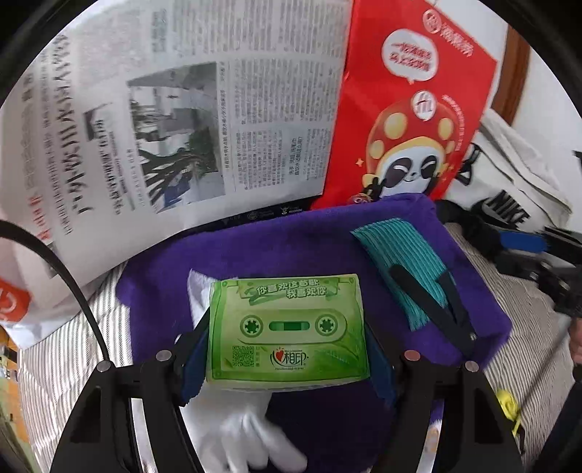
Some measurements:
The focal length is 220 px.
Say the depth of the purple towel near column 291, row 247. [metres]
About 0.208 m
For this photo, is the red panda-print bag near column 407, row 120 or the green tissue pack near column 287, row 328 closer to the camera?
The green tissue pack
checking depth order, pixel column 386, row 335 or the newspaper near column 164, row 109 nearer the camera?
Pixel column 386, row 335
Who's closer to the camera, pixel column 181, row 352 or pixel column 386, row 275?
Pixel column 181, row 352
Please tell me the depth of the white glove near column 247, row 437 as seen from the camera. [metres]
About 0.091 m
Check which of pixel column 259, row 138 and pixel column 317, row 226 is farther from the camera.
Pixel column 317, row 226
Based on this photo, what's the distance between the green tissue pack near column 287, row 328 and the newspaper near column 164, row 109? [metres]
About 0.149 m
